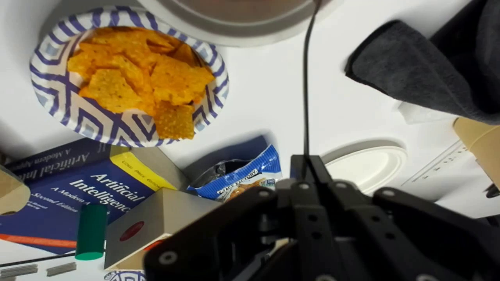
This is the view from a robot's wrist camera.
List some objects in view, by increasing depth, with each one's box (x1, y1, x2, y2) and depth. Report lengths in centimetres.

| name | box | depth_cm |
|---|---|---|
| orange tortilla chip | [79, 42, 115, 55] | 22.5 |
| blue patterned paper plate | [30, 6, 229, 147] | 22.8 |
| orange tortilla chip | [148, 45, 172, 54] | 23.7 |
| orange tortilla chip | [67, 51, 113, 82] | 23.8 |
| orange tortilla chip | [172, 43, 200, 67] | 24.1 |
| orange tortilla chip | [112, 55, 144, 91] | 24.7 |
| orange tortilla chip | [88, 69, 141, 113] | 24.8 |
| orange tortilla chip | [78, 86, 96, 99] | 25.1 |
| orange tortilla chip | [151, 56, 214, 105] | 25.6 |
| orange tortilla chip | [138, 69, 157, 116] | 27.7 |
| orange tortilla chip | [154, 101, 194, 139] | 28.7 |
| brown cardboard object | [0, 166, 30, 215] | 29.1 |
| blue textbook | [0, 139, 188, 254] | 30.3 |
| dark gray cloth | [346, 21, 500, 124] | 31.5 |
| green cylinder | [75, 204, 107, 260] | 33.7 |
| brown cardboard object | [104, 189, 221, 270] | 34.5 |
| blue snack bag | [188, 145, 282, 202] | 42.8 |
| brown cardboard object | [454, 117, 500, 187] | 44.6 |
| white oval plate | [325, 146, 407, 194] | 56.9 |

